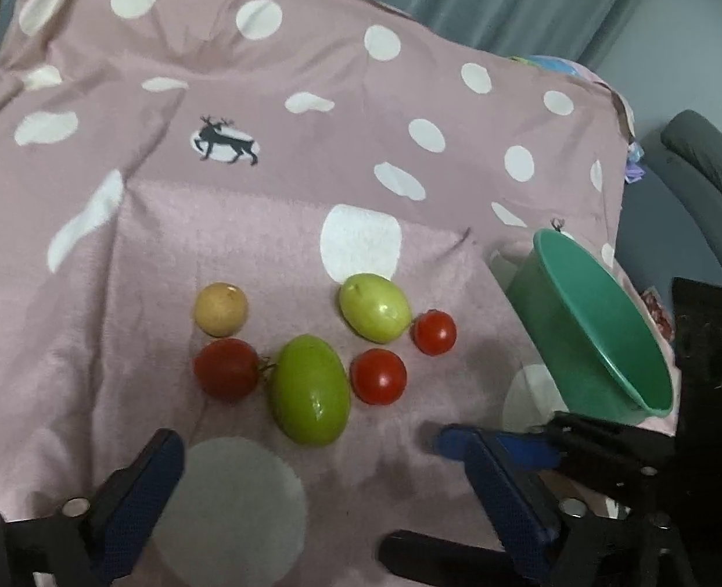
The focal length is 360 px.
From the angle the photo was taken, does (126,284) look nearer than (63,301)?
No

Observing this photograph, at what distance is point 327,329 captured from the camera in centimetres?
20.7

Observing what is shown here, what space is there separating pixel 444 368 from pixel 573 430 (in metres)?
0.095

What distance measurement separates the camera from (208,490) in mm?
118

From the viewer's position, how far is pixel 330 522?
0.132m

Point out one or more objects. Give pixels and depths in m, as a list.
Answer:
- pink cloth [38, 293]: 0.132 m
- red tomato [226, 369]: 0.142 m

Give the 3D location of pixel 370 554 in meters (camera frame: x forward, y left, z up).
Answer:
(0.128, -0.007, -0.114)

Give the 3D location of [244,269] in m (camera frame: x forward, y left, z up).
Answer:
(0.202, 0.068, 0.015)

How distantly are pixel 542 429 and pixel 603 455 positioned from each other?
0.038m

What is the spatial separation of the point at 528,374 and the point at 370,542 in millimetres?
152

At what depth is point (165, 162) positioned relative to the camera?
237 millimetres

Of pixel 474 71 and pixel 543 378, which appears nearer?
pixel 543 378

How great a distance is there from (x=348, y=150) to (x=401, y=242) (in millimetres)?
181

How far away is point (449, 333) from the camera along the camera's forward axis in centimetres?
22.3

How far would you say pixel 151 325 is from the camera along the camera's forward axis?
0.148 metres

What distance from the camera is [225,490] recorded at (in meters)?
0.122

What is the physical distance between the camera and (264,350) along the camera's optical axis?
17.9 cm

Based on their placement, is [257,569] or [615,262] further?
[615,262]
